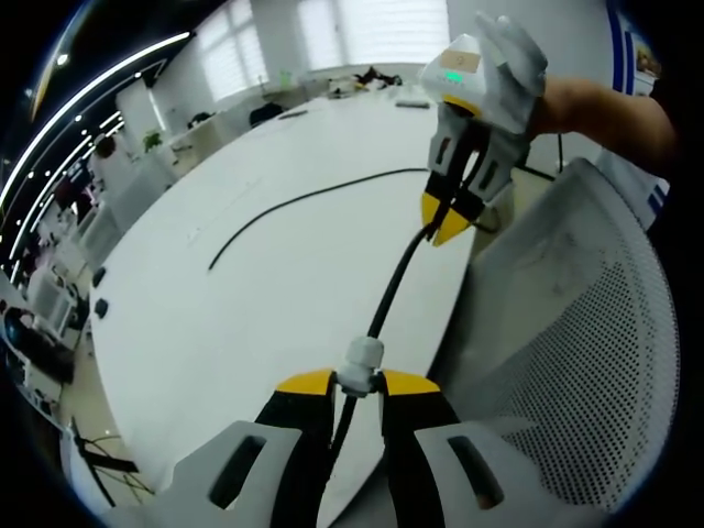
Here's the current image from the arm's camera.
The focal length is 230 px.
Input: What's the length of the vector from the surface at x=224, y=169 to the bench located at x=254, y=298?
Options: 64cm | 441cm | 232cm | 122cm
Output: 64cm
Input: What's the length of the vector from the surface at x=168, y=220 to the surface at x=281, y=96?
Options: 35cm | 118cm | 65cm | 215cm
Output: 215cm
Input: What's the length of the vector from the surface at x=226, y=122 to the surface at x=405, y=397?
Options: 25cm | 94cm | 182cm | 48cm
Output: 182cm
